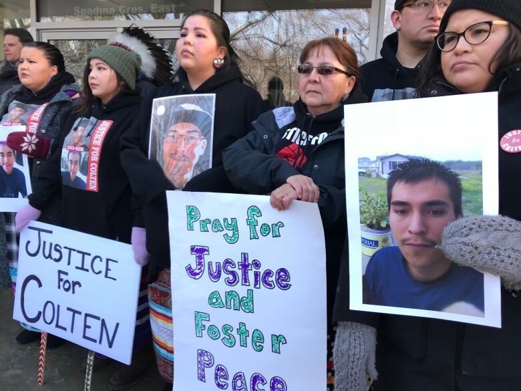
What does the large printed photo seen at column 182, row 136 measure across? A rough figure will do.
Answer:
0.2 meters
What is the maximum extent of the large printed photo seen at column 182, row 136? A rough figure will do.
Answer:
0.3 meters
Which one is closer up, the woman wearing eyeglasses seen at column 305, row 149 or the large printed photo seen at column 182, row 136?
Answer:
the woman wearing eyeglasses
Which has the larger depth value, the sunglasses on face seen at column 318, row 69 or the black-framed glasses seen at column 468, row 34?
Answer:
the sunglasses on face
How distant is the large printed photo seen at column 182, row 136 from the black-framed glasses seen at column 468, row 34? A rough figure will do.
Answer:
0.9 meters
